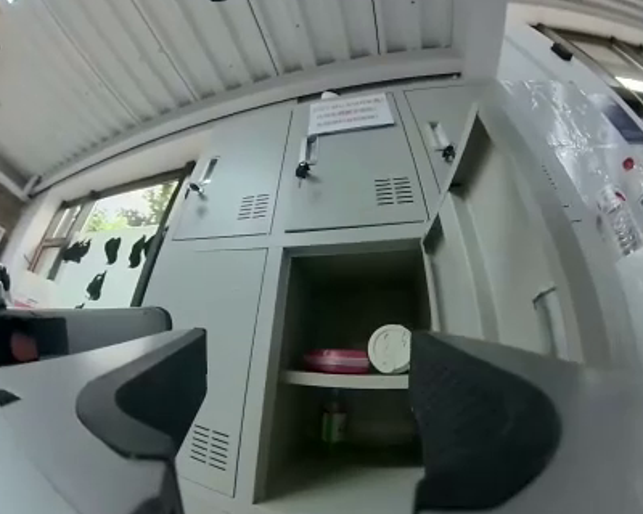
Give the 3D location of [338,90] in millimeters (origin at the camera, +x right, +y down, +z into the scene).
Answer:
(119, -1039, 1295)

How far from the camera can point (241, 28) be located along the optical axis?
102.1cm

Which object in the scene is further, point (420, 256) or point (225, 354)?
point (420, 256)

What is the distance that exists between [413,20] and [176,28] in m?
1.51

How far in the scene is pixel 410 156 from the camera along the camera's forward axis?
446 millimetres

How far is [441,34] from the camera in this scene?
1.04m

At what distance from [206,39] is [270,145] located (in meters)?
1.33

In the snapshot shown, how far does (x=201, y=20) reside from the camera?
0.93 meters

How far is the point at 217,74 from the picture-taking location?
129.4 cm

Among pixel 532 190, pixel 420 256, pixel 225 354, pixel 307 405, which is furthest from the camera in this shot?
pixel 307 405

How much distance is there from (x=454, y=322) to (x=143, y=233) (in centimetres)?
195.1

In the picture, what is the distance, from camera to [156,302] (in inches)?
17.37

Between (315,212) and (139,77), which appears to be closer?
(315,212)

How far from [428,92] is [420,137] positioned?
0.19m

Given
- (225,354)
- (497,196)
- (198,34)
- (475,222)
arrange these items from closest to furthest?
1. (497,196)
2. (475,222)
3. (225,354)
4. (198,34)

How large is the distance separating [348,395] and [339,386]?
33.6 centimetres

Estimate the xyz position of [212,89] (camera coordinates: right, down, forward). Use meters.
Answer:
(-0.793, -1.202, 1.387)

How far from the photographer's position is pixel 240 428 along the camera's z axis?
32.0 cm

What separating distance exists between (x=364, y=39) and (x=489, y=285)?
165.4 cm

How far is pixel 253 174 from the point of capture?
1.733ft

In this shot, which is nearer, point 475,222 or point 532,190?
point 532,190

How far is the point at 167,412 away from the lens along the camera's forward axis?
0.197 feet

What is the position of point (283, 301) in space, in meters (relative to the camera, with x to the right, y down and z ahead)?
(-0.063, 0.076, 0.409)
